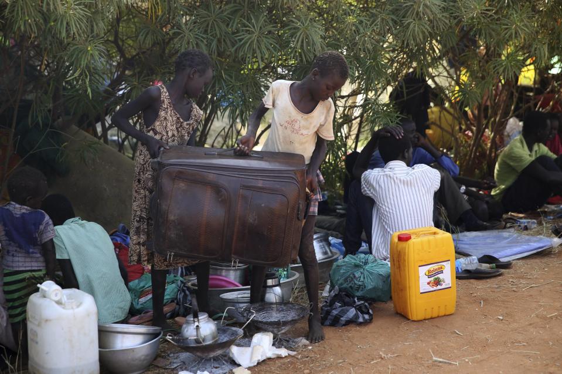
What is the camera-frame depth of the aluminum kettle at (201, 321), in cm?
310.0
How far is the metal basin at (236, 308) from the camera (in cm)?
384.4
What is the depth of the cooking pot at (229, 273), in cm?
424.6
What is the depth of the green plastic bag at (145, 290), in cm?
410.2
